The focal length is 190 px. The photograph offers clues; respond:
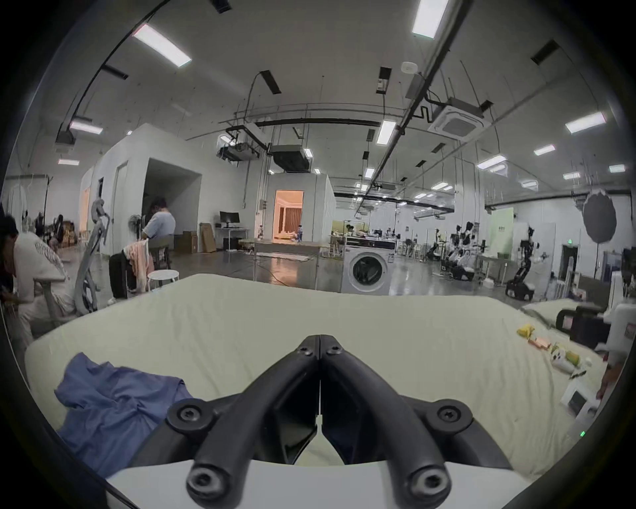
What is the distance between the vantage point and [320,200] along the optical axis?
683.8cm

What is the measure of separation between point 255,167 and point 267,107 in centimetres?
230.9

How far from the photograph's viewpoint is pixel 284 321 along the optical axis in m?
0.617

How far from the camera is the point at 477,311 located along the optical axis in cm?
71.5

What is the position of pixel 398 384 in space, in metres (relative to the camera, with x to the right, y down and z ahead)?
(0.184, 0.297, 0.337)

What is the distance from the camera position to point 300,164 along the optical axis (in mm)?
6030

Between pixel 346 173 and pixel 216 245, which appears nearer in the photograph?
pixel 216 245

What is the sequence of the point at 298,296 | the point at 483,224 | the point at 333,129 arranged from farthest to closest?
the point at 333,129, the point at 483,224, the point at 298,296

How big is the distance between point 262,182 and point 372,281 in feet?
19.556

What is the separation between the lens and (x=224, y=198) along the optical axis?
5697mm

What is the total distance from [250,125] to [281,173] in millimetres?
3281

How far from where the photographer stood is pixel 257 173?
20.537 ft

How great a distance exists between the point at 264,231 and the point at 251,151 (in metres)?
3.040

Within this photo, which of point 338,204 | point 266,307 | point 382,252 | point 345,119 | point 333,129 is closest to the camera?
point 266,307

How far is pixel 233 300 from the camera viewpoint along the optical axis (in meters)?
0.720

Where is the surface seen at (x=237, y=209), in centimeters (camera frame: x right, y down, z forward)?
(-300.7, -168.4, 644.0)

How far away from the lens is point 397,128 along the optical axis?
12.220ft

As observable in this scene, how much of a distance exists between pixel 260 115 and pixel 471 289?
8149 mm

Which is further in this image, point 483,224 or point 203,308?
point 483,224

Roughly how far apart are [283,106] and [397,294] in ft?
21.544

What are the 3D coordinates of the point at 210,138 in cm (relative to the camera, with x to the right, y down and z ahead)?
(-460.1, -494.9, 613.2)

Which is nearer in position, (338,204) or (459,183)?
(459,183)

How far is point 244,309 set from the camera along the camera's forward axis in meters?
0.662
